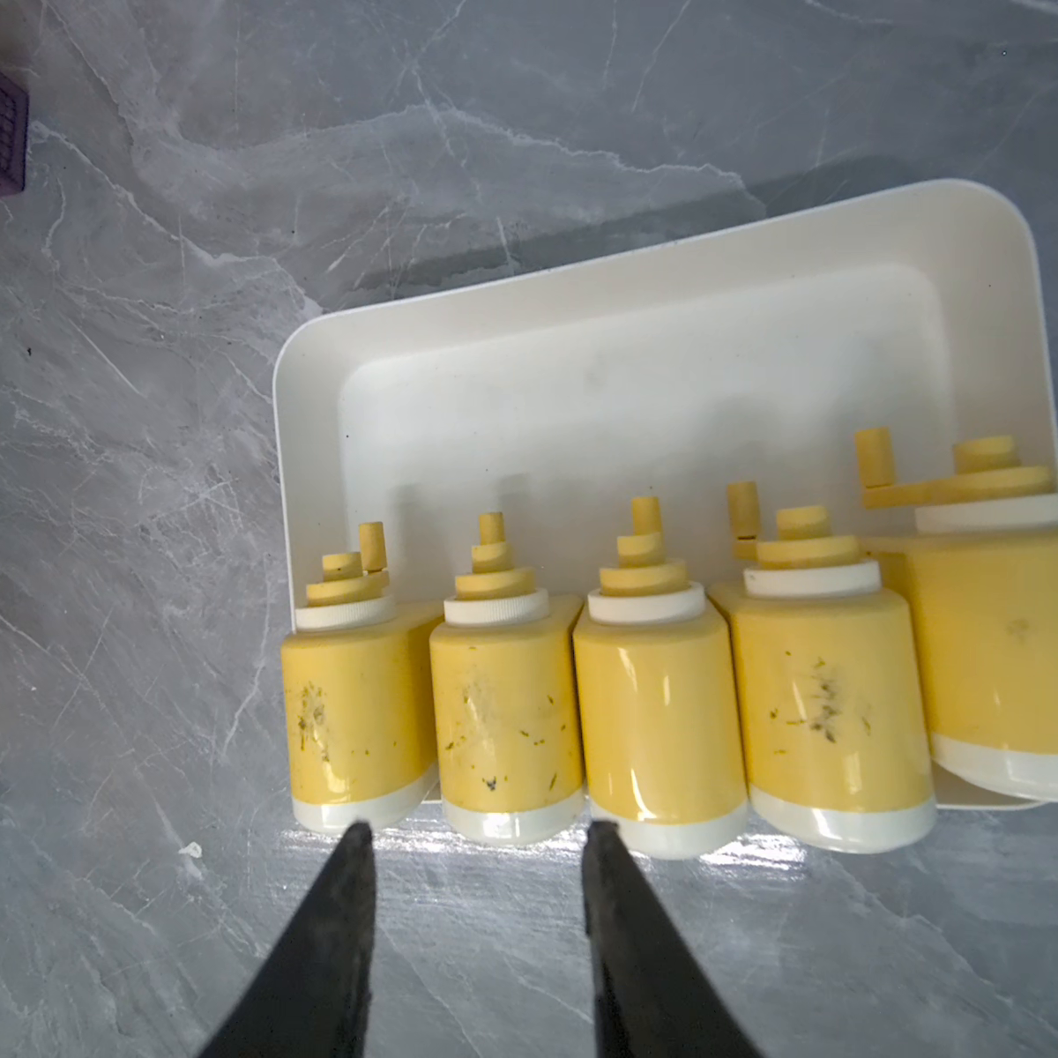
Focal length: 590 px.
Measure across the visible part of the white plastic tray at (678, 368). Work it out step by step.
True span ~ 27.2 cm
Opposite edges: (284, 500), (1044, 331)
Span in pixels = sqrt((1044 - 284)**2 + (500 - 331)**2) = 779 px
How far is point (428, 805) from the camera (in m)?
0.275
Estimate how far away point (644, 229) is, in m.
0.255
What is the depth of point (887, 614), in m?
0.155
